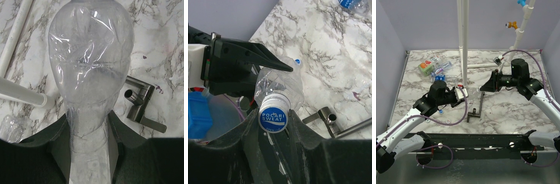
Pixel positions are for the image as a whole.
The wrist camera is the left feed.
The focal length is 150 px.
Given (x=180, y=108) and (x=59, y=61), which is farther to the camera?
(x=180, y=108)

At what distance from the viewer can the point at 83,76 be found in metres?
0.089

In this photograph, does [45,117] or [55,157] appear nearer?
[55,157]

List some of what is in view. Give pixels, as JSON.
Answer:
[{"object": "clear crumpled plastic bottle", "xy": [90, 65]}]

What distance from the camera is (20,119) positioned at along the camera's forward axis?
0.404m

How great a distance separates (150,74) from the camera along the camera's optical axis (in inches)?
13.17

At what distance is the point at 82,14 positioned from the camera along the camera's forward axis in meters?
0.088

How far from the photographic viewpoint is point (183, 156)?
0.031m

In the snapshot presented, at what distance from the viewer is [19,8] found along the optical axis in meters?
0.524

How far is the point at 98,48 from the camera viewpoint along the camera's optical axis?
8.7cm

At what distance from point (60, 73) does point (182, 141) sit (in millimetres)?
75

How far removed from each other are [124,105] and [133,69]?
3.45 inches

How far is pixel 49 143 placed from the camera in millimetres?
71

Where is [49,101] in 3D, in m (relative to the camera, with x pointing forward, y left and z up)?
(0.355, 0.098, -0.021)

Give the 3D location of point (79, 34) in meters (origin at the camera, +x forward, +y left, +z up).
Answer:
(0.089, 0.007, 0.034)

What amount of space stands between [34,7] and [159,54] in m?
0.426

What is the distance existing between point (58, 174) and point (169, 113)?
0.929 feet

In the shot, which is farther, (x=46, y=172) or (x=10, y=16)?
(x=10, y=16)
